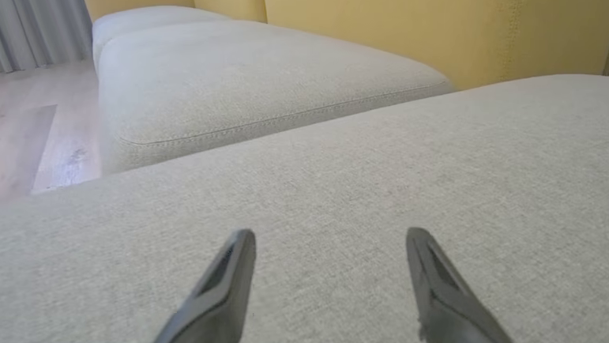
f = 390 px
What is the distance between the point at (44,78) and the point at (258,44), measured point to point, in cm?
About 237.9cm apart.

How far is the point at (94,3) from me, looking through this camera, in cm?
Close to 239.4cm.

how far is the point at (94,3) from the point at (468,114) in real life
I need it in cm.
263.9cm or so.

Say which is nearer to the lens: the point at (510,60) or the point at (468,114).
Looks like the point at (468,114).

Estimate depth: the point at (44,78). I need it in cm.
I'd say 259.1cm.

